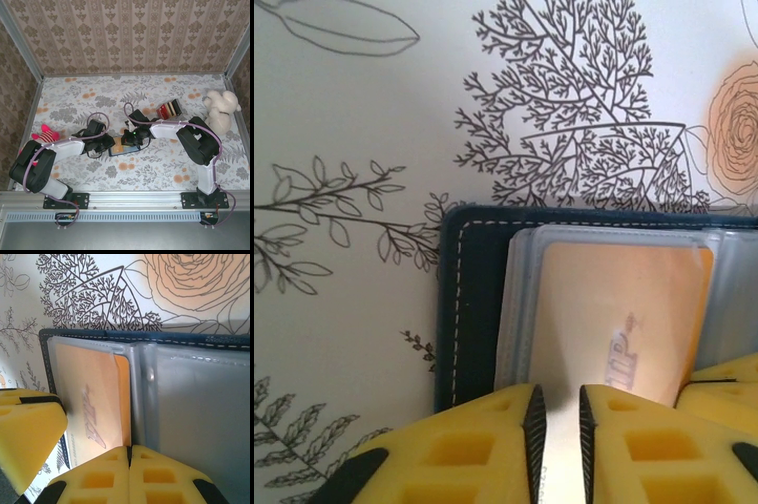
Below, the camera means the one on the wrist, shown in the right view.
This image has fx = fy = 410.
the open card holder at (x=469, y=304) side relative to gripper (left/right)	Left
